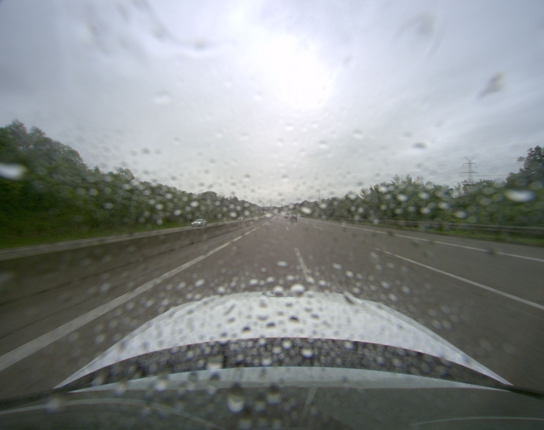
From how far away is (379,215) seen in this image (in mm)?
32129

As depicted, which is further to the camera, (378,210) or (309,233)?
(378,210)

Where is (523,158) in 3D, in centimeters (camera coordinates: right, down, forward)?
(6808, -1509, 5606)

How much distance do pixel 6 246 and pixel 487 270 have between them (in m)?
30.4

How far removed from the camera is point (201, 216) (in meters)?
68.2

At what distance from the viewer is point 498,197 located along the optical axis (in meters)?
16.5

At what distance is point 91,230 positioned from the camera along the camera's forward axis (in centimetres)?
2946

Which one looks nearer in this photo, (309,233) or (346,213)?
(309,233)

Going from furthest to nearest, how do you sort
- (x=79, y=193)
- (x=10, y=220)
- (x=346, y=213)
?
(x=346, y=213) > (x=79, y=193) > (x=10, y=220)

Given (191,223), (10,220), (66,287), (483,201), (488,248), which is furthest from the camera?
(191,223)

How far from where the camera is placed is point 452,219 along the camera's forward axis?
19.2 metres

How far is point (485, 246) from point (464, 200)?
56.7ft

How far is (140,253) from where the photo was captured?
740cm

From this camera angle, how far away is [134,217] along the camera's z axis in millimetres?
39271

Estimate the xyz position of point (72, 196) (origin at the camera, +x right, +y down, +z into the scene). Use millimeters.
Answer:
(-29866, -2553, 29921)

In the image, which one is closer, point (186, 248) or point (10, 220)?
point (186, 248)

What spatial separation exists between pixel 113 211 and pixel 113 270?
35.2 metres

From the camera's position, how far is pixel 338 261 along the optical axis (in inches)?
255

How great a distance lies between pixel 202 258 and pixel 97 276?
115 inches

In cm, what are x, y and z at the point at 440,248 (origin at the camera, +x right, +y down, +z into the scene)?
(685, 144, 849)

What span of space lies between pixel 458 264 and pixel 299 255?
4.76 metres

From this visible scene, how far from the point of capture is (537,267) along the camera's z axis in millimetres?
5470

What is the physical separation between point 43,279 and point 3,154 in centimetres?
4423
